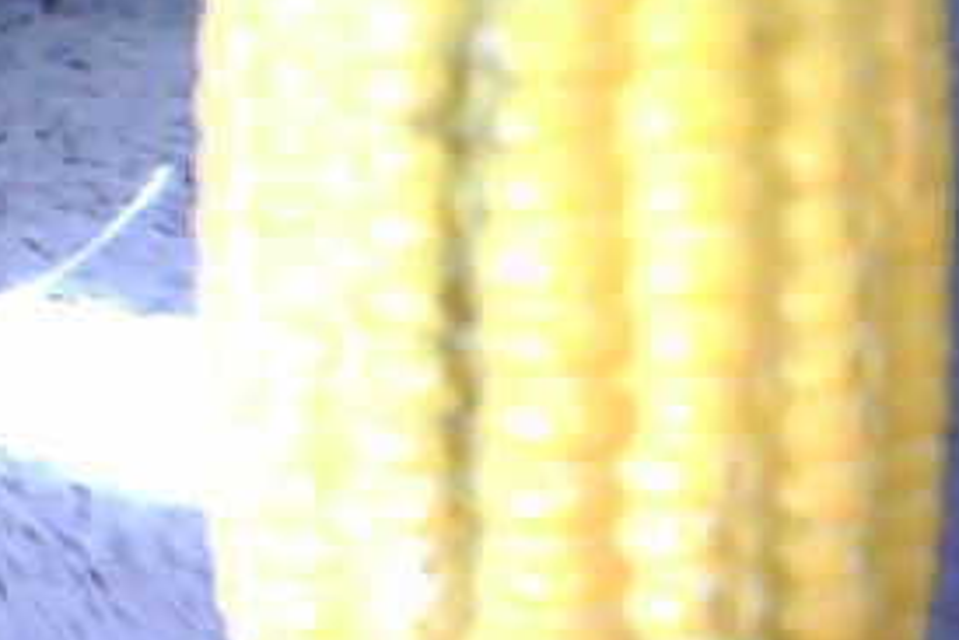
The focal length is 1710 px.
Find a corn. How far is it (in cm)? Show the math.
Position in the image: (575, 222)
Edge pixels: (218, 377), (943, 377)
Apparent size = 943 - 218 = 725 px
Physical size ≈ 3.8 cm
Depth = focal length · physical size / apparent size = 1710 · 3.8 / 725 = 9.0 cm
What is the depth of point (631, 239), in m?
0.082
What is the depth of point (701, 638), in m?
0.084
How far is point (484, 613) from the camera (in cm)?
8.3
